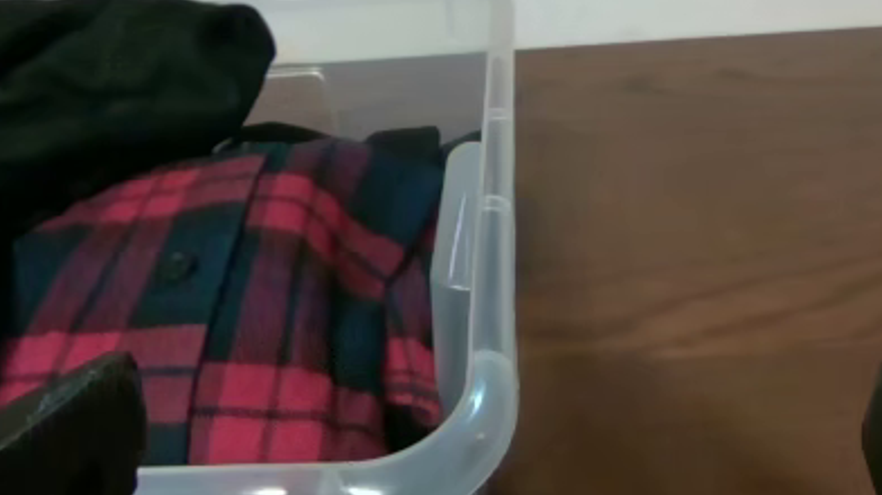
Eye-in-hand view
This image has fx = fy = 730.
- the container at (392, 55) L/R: left
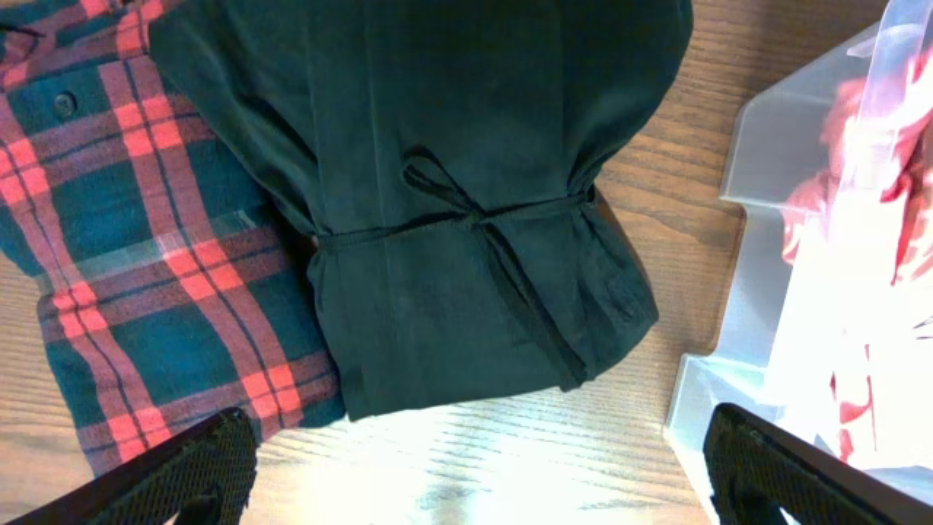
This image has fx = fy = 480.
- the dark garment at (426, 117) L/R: left
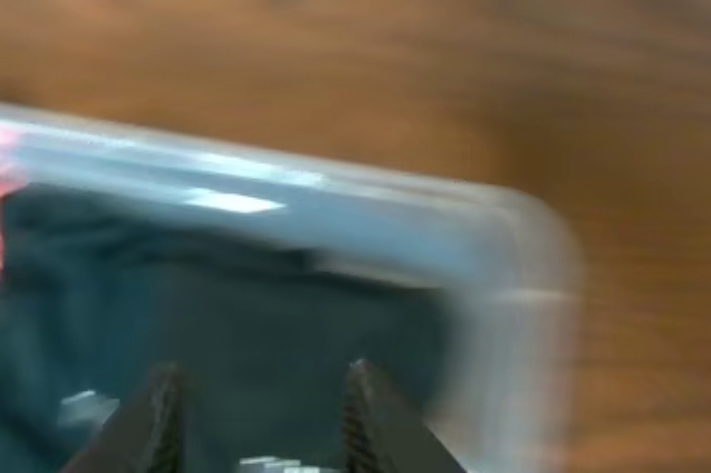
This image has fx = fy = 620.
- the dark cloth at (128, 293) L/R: left
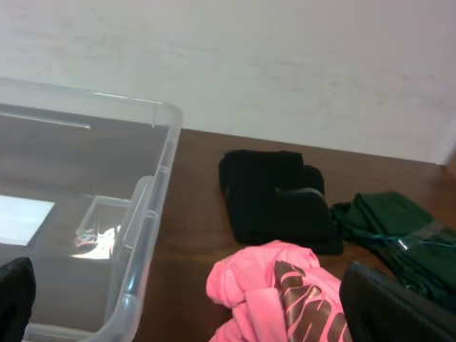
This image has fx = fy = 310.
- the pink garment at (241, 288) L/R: right
